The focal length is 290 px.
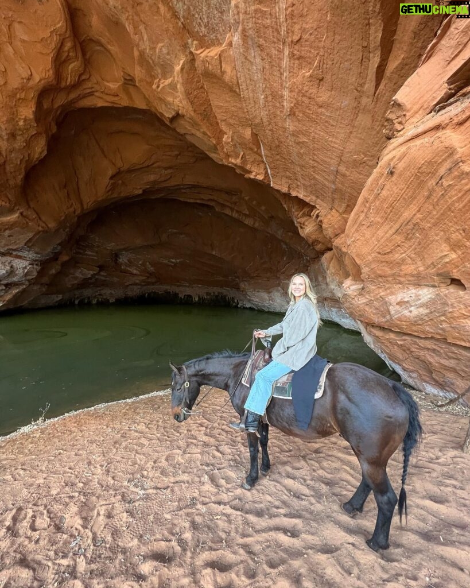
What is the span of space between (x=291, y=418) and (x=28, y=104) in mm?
9838

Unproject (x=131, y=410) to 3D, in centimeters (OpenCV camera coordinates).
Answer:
(-200, 226, 556)

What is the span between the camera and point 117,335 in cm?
1144

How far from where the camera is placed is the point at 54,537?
8.90ft

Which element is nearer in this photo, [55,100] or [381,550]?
[381,550]

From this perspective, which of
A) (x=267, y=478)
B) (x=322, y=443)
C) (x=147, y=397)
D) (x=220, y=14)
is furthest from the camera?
(x=147, y=397)

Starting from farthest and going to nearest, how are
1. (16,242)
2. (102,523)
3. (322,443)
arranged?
(16,242)
(322,443)
(102,523)

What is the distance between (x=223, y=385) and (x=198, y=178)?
34.3ft

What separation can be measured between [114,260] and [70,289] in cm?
335

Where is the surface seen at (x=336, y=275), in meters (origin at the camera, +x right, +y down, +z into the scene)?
(2.74, -0.51, 7.79)

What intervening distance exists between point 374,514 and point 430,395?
3442mm

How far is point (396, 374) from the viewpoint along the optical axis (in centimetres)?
726

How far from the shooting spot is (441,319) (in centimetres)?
421

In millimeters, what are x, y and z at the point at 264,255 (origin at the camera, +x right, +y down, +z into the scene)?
(1763, -2299, 17281)

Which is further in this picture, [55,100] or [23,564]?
[55,100]

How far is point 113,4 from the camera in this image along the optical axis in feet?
19.0

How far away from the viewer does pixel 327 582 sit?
84.5 inches

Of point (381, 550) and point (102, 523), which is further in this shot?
point (102, 523)

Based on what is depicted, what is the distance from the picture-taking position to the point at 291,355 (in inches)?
111

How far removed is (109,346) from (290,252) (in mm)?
10691

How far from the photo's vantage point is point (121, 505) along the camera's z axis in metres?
3.07

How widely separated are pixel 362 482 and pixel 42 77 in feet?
33.9

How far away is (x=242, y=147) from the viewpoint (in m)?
6.72
